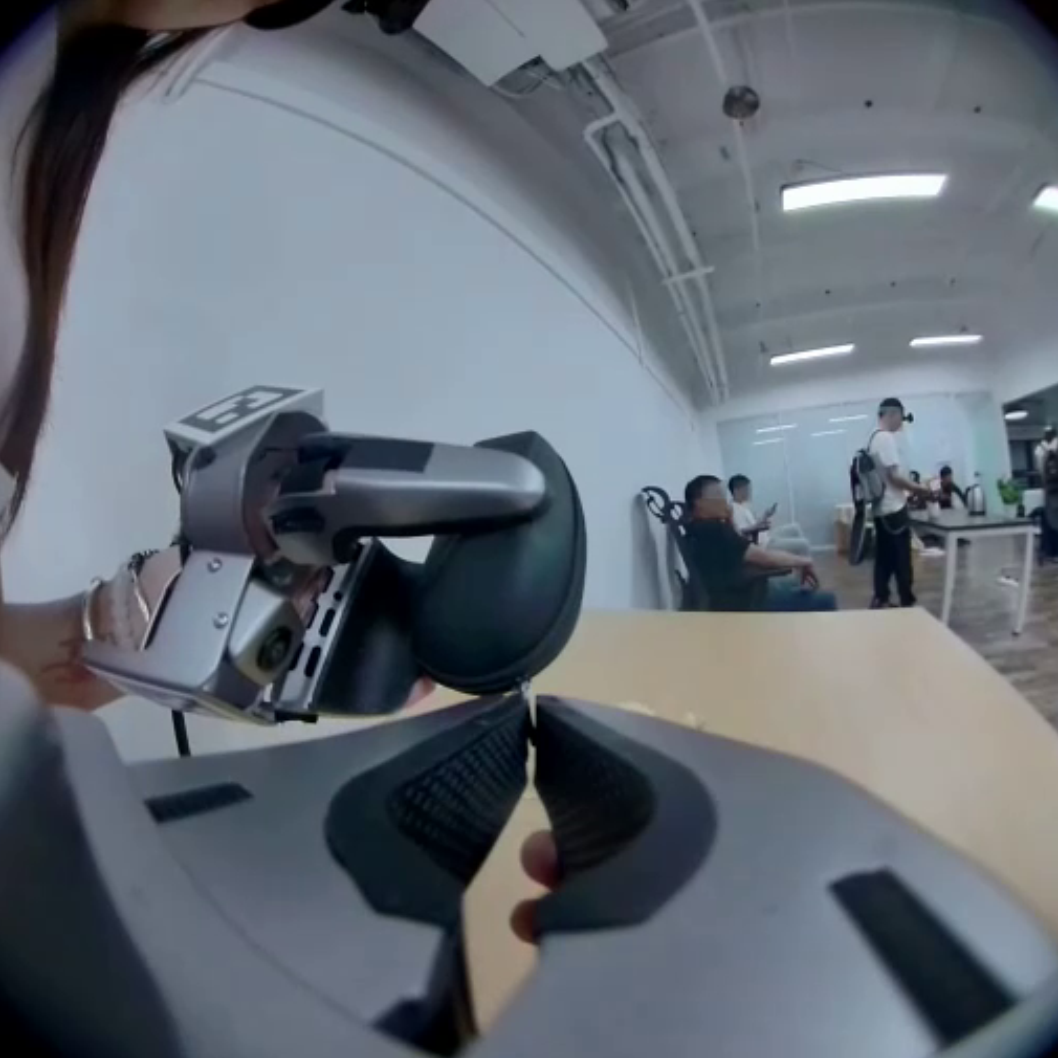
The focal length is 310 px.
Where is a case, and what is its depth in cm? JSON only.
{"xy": [493, 552], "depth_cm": 10.8}
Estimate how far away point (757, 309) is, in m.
2.931
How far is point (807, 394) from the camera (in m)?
3.332
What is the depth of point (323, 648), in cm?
11.5
